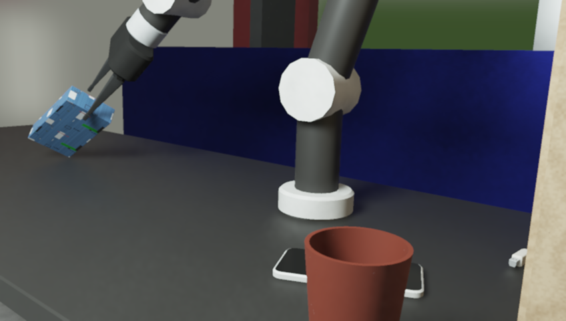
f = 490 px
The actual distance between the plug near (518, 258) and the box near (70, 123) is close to 826 millimeters.
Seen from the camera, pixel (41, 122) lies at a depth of 990 millimeters.
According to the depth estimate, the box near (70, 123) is 972 millimeters from the camera.
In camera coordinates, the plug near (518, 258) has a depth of 556 millimeters.
